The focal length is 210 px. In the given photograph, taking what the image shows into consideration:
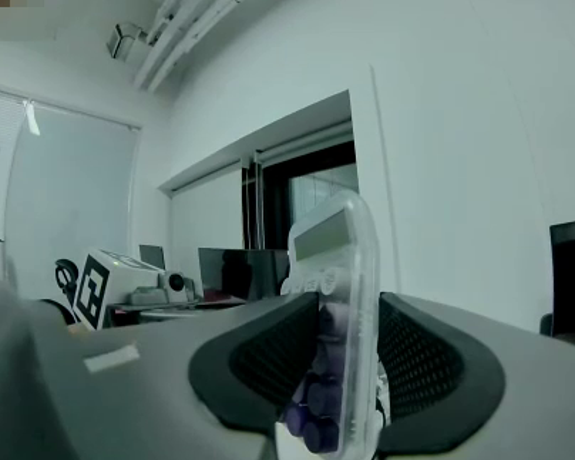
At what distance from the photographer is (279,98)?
0.946 metres

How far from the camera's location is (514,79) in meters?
0.296

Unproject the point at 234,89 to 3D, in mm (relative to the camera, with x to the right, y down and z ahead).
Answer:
(-392, -880, 1252)

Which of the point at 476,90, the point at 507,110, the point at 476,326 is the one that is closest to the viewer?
the point at 476,326

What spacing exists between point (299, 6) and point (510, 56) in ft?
3.907

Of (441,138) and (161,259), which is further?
(161,259)

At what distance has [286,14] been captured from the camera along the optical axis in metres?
0.965

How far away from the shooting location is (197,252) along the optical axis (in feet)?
6.001

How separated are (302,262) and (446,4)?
1.027 m

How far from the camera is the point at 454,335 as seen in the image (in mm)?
55

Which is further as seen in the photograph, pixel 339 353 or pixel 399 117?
pixel 399 117

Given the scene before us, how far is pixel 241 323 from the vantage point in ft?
0.267

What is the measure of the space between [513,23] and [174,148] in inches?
95.66

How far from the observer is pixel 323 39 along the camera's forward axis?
77.1 centimetres

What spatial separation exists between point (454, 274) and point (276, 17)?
168.9cm

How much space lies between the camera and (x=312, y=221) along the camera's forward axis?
12.7 centimetres

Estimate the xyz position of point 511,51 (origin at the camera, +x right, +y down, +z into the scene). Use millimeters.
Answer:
(644, -538, 278)
